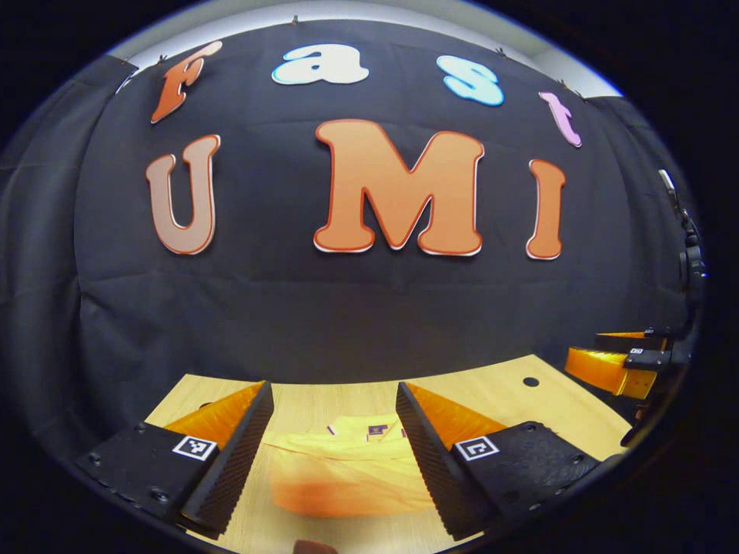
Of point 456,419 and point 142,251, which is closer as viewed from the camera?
point 456,419

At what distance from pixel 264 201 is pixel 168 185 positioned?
255 mm

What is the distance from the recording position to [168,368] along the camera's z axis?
1.537ft

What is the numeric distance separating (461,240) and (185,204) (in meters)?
0.592

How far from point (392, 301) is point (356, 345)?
140 mm

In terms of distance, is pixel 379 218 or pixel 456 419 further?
pixel 379 218

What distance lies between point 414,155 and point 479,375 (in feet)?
2.196

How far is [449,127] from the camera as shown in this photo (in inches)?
16.61

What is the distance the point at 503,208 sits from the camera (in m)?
0.490

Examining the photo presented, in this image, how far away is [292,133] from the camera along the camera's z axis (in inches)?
15.07

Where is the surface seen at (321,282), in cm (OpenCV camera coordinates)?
(-9.6, 1.3, 48.4)

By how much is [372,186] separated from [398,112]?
202 mm

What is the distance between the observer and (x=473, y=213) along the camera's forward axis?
47.8cm

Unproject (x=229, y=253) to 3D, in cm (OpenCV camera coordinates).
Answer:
(-28.1, -5.6, 43.7)

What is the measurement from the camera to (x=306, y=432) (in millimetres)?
413

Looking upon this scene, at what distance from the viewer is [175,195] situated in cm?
38.5

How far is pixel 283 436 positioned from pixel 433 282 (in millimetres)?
490

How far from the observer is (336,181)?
0.426 m

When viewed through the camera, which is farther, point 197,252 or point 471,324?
point 471,324

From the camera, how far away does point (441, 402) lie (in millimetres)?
116

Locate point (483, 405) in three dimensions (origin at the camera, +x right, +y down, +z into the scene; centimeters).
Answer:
(30.0, 35.6, 49.1)
